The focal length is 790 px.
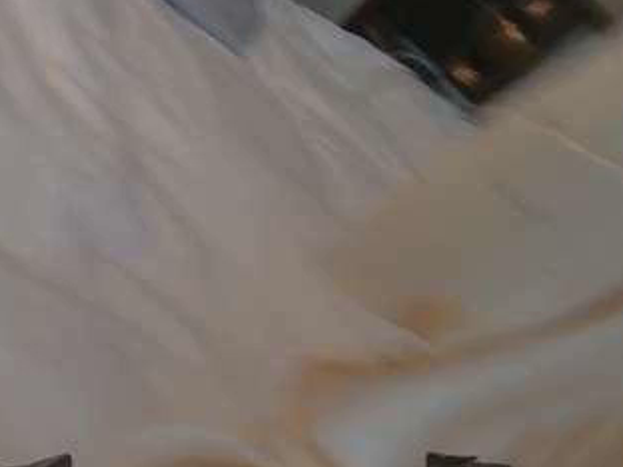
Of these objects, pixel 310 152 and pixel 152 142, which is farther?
pixel 310 152

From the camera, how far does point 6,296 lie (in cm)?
35.2

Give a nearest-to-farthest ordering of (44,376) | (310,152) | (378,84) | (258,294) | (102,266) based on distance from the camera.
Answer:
(44,376) → (102,266) → (258,294) → (310,152) → (378,84)

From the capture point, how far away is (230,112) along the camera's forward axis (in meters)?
0.773

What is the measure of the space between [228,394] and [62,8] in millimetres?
365

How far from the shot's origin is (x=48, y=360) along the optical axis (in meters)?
0.347

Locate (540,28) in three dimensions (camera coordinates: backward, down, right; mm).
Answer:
(-2556, -619, 687)

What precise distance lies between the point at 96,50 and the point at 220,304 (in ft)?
0.832

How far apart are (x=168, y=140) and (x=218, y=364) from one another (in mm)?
222

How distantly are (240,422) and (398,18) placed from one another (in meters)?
3.489

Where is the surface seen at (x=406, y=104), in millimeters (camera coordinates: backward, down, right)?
(-1401, -218, 158)

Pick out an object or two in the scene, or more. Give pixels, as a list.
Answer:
- clothes (408, 378)

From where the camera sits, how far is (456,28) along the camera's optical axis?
3720mm

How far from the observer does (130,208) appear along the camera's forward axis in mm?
502

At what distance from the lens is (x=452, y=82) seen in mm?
2579

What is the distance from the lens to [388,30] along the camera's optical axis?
8.310 feet

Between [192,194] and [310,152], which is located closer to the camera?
[192,194]

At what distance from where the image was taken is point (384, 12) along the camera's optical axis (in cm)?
368.4
